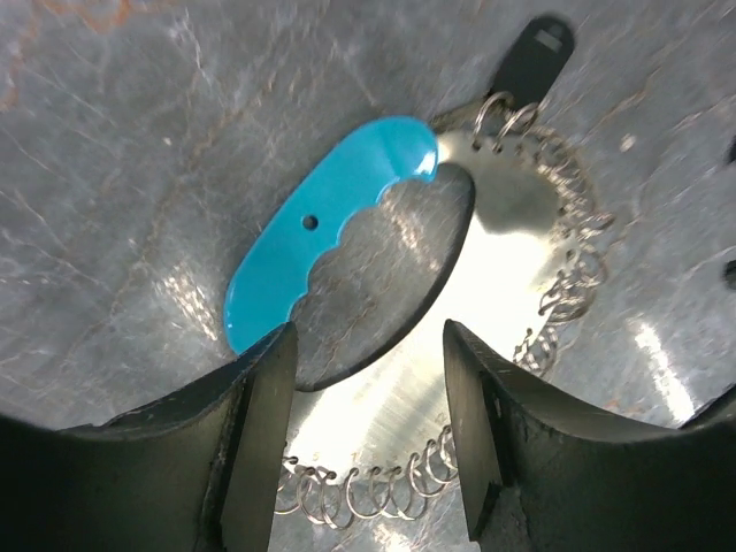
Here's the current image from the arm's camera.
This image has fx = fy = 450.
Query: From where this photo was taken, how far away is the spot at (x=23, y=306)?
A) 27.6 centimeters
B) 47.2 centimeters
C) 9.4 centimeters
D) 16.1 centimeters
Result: D
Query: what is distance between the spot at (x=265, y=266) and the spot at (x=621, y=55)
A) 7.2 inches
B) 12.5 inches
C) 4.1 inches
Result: A
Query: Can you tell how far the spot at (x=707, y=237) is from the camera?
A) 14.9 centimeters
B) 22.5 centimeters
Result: B
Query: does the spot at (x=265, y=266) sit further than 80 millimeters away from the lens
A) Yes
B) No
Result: A
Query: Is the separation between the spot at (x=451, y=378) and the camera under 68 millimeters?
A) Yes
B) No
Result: B
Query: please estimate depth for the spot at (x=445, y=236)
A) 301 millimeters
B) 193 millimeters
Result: B
